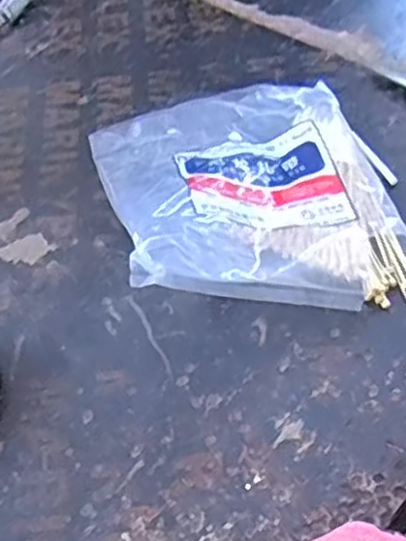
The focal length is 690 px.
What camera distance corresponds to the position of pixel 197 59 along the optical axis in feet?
2.216

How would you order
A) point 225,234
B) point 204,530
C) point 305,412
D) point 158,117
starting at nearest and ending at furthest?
point 204,530 → point 305,412 → point 225,234 → point 158,117

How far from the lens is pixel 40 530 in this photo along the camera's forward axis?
0.376m

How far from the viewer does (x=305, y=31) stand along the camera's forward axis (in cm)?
69.1

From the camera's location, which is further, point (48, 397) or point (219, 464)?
point (48, 397)

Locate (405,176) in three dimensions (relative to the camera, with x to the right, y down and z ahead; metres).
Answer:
(0.157, -0.070, 0.551)

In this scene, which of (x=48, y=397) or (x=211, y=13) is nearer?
(x=48, y=397)

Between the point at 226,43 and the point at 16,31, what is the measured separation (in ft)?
0.688

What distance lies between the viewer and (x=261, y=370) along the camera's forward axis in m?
0.440

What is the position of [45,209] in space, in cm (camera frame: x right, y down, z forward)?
(-12.3, -4.5, 56.0)

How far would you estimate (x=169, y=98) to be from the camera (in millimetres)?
642

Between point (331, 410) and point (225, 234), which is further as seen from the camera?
point (225, 234)

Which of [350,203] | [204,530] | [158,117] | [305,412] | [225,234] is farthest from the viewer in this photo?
[158,117]

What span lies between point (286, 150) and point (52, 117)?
0.708ft

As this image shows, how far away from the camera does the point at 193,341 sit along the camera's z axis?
46.2 centimetres

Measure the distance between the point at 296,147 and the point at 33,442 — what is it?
0.301m

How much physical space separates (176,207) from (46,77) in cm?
28.4

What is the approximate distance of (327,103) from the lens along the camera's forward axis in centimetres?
60.5

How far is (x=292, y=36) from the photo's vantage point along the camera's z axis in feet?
2.266

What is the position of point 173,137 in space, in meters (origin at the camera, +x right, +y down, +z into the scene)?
(-0.023, -0.105, 0.592)

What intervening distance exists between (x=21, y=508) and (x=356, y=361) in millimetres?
227

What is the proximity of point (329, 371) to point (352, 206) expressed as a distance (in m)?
0.131

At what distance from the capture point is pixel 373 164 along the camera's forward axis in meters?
0.554
